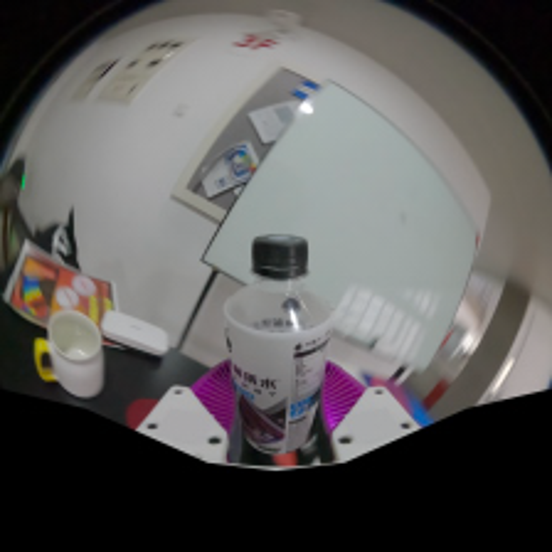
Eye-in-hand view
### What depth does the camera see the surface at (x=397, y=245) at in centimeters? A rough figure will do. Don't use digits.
seventy-two centimetres

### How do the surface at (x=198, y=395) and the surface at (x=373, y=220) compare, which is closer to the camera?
the surface at (x=198, y=395)

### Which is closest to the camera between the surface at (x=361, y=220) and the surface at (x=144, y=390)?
the surface at (x=144, y=390)

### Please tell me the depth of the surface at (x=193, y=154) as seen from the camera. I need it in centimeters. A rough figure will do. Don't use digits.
ninety-three centimetres

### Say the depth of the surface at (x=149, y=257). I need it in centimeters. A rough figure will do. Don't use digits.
one hundred three centimetres

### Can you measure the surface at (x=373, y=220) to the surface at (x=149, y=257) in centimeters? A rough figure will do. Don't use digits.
one hundred nine centimetres

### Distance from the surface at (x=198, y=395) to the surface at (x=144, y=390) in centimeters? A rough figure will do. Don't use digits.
twenty-four centimetres

